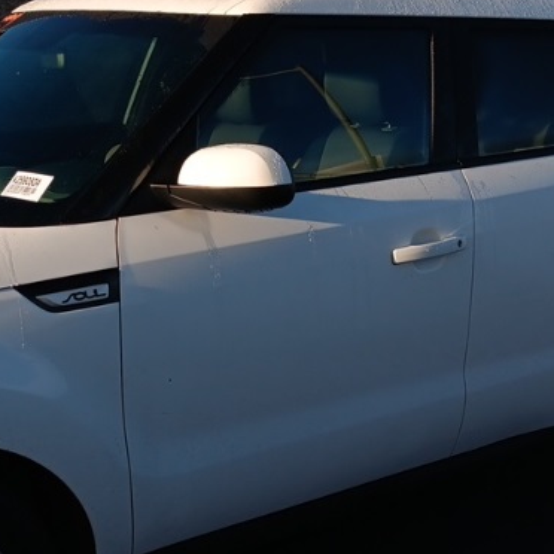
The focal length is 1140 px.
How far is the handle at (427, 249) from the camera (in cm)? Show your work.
Endpoints: (391, 258), (464, 243)
Actual size ≈ 18.2 cm
Size in the image = √((464 - 391)² + (258 - 243)²) = 75 px
Distance = focal length × actual size / size in the image = 1140 × 18.2 / 75 = 276.6 cm
